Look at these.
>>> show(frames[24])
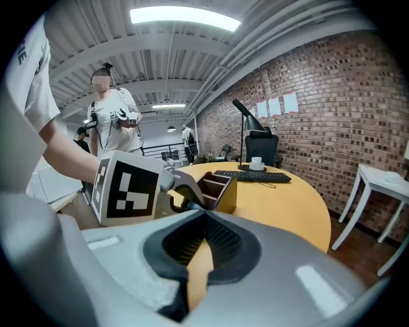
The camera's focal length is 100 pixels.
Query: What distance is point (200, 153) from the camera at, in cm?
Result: Around 515 centimetres
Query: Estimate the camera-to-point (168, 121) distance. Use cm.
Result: Around 451 centimetres
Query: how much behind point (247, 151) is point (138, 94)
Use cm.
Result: Around 108 centimetres
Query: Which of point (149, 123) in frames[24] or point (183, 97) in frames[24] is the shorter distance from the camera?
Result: Point (183, 97) in frames[24]
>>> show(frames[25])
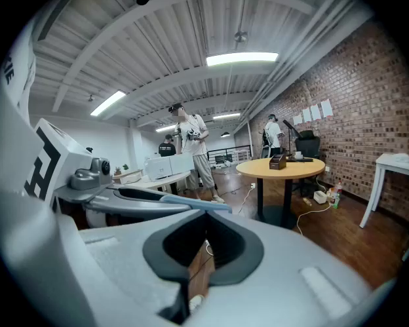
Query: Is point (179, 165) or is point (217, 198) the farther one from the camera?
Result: Point (217, 198)
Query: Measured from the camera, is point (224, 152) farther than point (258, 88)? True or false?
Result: True
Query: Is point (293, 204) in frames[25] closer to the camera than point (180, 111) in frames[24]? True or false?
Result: True
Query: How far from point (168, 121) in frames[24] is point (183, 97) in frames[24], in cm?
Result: Around 147 centimetres
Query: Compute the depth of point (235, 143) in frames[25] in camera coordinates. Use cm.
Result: Around 515 centimetres
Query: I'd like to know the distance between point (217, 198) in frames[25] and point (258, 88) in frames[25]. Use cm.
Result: Around 390 centimetres
